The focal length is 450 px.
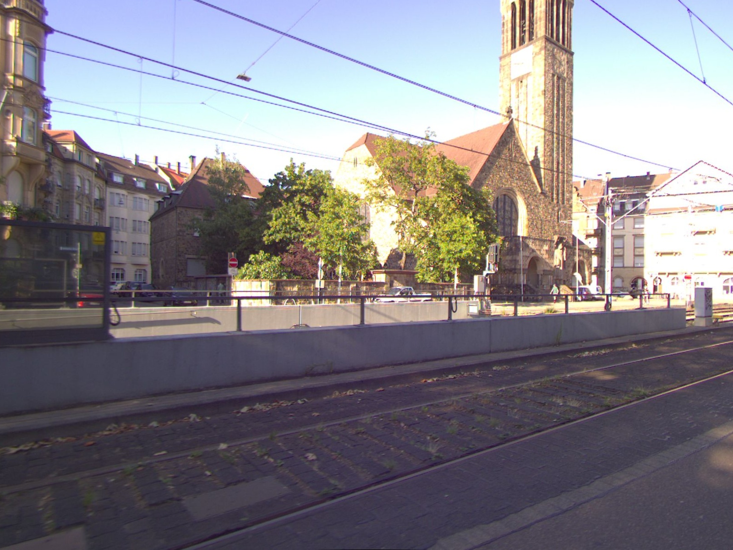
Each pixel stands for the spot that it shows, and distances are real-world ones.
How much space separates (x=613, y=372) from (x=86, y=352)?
7.22 meters

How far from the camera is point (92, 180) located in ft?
218

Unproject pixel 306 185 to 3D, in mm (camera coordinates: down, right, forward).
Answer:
(-7640, -5307, 40552)

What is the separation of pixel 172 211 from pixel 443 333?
46508 millimetres

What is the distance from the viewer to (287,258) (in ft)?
119

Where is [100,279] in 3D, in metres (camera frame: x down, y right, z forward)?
(0.05, -2.84, 4.87)

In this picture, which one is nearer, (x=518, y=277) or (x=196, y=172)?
(x=518, y=277)

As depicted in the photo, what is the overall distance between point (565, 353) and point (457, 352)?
2469 mm

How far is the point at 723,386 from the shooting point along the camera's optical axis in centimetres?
610

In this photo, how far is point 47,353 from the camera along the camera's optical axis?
4.63 meters

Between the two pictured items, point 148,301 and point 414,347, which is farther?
point 148,301

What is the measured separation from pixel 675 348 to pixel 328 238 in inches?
796

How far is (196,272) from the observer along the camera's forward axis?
142 feet

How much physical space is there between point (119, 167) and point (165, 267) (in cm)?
3202

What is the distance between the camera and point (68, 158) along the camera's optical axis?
58.8 m

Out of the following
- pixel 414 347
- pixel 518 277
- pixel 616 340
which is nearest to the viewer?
pixel 414 347

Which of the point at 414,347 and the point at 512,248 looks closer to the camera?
the point at 414,347

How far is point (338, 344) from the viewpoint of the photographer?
6710 millimetres

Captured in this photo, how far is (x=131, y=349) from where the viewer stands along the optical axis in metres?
5.09

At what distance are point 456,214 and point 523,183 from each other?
27.1 metres

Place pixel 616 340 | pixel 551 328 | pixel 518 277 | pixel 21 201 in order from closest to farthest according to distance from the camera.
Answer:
pixel 551 328 → pixel 616 340 → pixel 21 201 → pixel 518 277

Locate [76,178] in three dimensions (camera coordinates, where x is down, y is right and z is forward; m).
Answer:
(-12.27, -38.34, 60.49)

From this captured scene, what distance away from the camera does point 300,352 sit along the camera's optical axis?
633cm
